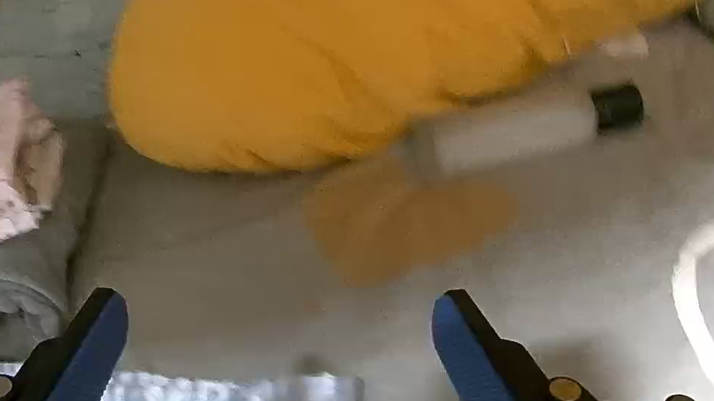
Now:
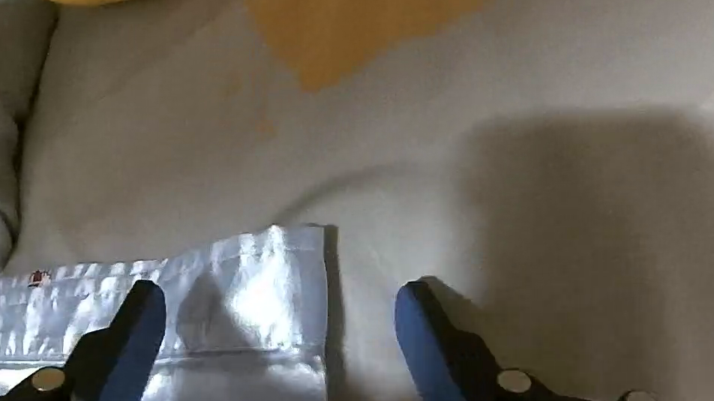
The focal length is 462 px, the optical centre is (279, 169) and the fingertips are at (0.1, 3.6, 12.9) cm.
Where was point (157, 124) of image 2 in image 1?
[221, 282]
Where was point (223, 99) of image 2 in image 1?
[281, 277]
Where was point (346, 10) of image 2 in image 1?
[376, 231]
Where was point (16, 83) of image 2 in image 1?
[81, 203]
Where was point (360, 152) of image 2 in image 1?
[383, 337]
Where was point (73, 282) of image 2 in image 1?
[140, 387]
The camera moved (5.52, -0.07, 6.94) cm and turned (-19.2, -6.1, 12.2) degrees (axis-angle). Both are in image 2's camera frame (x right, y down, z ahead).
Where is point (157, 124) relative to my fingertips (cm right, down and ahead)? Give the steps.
In image 1: (221, 282)
Lens distortion: small
Corrected for the turn = (221, 282) rotated by (19.2, 6.1, -12.2) degrees = (280, 130)
Parallax in x = 280 - 157 = 123 px
Pixels from centre = 280 - 279 = 1 px
Depth = (focal length * move right - pixels from centre * move ahead) / parallax = (462 * 5.52 - 1 * 6.94) / 123 = (2550.24 - 6.94) / 123 = 2543.3 / 123 = 20.7 cm
Right of the camera ≈ -5.6 cm
Down from the camera ≈ -2.1 cm
Offset = (right, down, depth) - fingertips = (-5.6, -2.1, 20.7) - (0.1, 3.6, 12.9) = (-5.7, -5.7, 7.8) cm
If I closed now, would that point be between the fingertips? no
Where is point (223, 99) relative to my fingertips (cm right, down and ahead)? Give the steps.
In image 1: (281, 277)
Lens distortion: small
Corrected for the turn = (281, 277) rotated by (19.2, 6.1, -12.2) degrees = (336, 113)
Parallax in x = 336 - 223 = 113 px
Pixels from centre = 336 - 279 = 57 px
Depth = (focal length * move right - pixels from centre * move ahead) / parallax = (462 * 5.52 - 57 * 6.94) / 113 = (2550.24 - 395.58) / 113 = 2154.66 / 113 = 19.1 cm
Right of the camera = (x - centre x) * depth / focal length = (223 - 279) * 19.1 / 462 = -2.3 cm
Down from the camera = (y - centre y) * depth / focal length = (99 - 169) * 19.1 / 462 = -2.9 cm
Offset = (right, down, depth) - fingertips = (-2.3, -2.9, 19.1) - (0.1, 3.6, 12.9) = (-2.4, -6.5, 6.2) cm
If I closed now, would that point be between the fingertips? no
